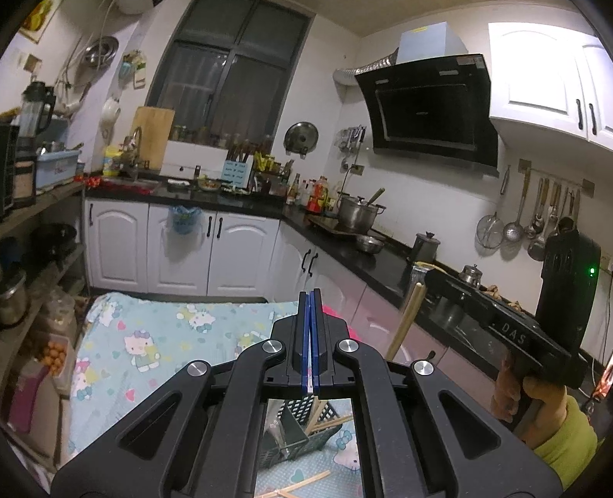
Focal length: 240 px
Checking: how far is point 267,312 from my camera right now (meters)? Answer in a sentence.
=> The z-distance from the camera to point 267,312 is 0.73 metres.
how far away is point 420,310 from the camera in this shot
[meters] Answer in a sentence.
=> Point 420,310 is at a depth of 0.63 metres.
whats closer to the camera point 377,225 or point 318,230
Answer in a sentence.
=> Looking at point 377,225 and point 318,230, what sits nearer the lens is point 318,230.
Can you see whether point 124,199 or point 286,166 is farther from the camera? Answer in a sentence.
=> Comparing how far point 124,199 and point 286,166 are from the camera, the farther is point 286,166.
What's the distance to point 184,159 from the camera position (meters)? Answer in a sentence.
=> Point 184,159 sits 1.55 metres from the camera.
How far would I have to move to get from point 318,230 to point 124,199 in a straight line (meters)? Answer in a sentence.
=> A string stretched from point 318,230 to point 124,199 would measure 1.11 metres.
